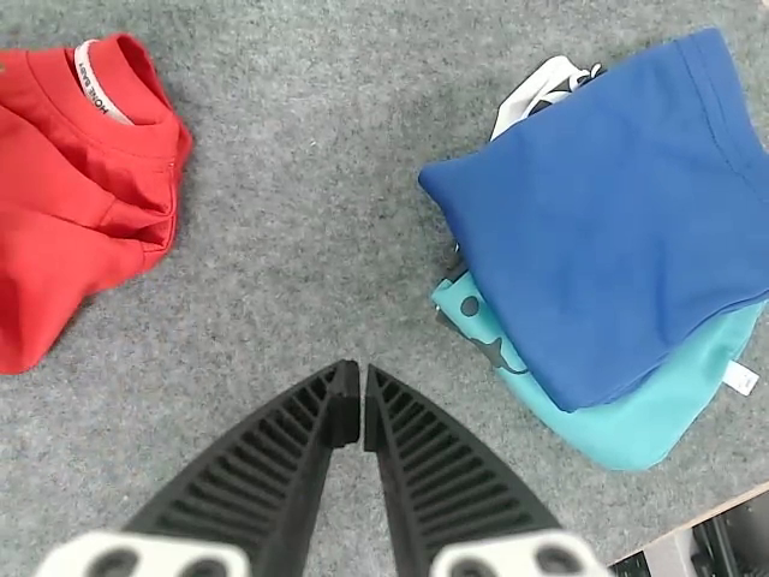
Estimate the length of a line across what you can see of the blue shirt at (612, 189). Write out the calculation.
Real span ≈ 12.8 cm
Opposite edges: (565, 100), (689, 333)
Span in pixels = √((689 − 565)² + (333 − 100)²) = 264 px
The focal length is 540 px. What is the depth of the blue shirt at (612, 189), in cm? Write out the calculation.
Depth = focal length × real span ÷ span in pixels = 540 × 12.8 ÷ 264 = 26.2 cm
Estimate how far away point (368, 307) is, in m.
0.296
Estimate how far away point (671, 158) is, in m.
0.272
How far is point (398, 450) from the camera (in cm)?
10.1
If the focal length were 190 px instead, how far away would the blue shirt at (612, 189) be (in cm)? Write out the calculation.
Depth = focal length × real span ÷ span in pixels = 190 × 12.8 ÷ 264 = 9.2 cm
